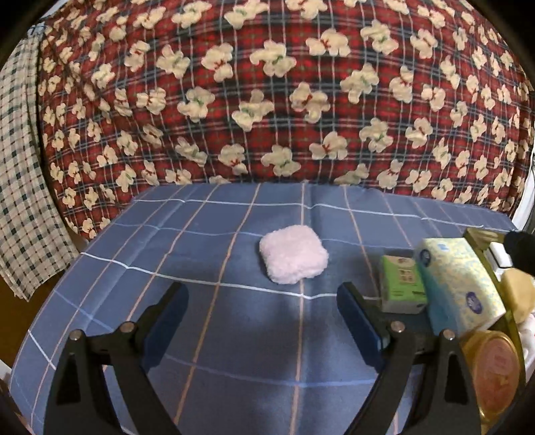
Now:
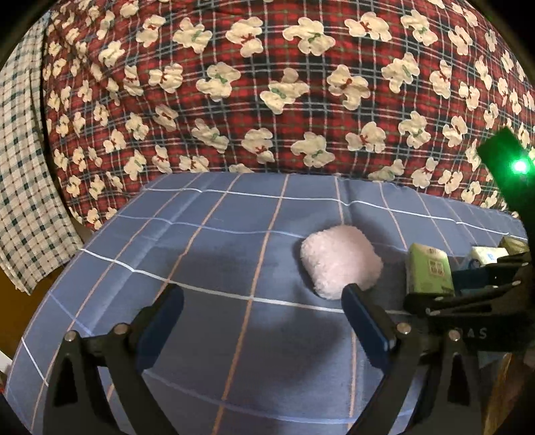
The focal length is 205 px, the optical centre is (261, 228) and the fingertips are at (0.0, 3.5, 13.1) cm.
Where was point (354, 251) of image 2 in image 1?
[301, 245]
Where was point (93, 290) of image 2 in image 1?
[94, 285]
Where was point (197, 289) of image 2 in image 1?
[178, 279]
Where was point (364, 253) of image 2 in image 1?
[311, 246]
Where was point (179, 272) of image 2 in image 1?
[164, 267]
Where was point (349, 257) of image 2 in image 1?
[296, 249]
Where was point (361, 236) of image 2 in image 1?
[310, 232]
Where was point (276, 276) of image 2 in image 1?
[239, 267]
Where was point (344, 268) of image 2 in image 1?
[289, 257]
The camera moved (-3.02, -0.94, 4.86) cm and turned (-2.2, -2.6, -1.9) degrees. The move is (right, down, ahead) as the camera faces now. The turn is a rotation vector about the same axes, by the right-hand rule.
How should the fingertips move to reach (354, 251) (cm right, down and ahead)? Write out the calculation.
Match in image 1: (301, 245)
Lens distortion: too large to triangulate
Estimated depth ≈ 16.9 cm
Right of the camera ≈ 8.3 cm
Down from the camera ≈ 2.0 cm
Offset = (right, down, depth) - fingertips = (8.3, 2.0, 16.9) - (0.0, 3.5, 13.1) = (8.3, -1.5, 3.8) cm
Would closing now pinch that exact spot? no
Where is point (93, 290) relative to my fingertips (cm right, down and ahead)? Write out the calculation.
Match in image 1: (94, 285)
Lens distortion: too large to triangulate
Estimated depth ≈ 16.8 cm
Right of the camera ≈ -19.4 cm
Down from the camera ≈ 7.1 cm
Offset = (right, down, depth) - fingertips = (-19.4, 7.1, 16.8) - (0.0, 3.5, 13.1) = (-19.4, 3.6, 3.7) cm
Would closing now pinch that exact spot? no
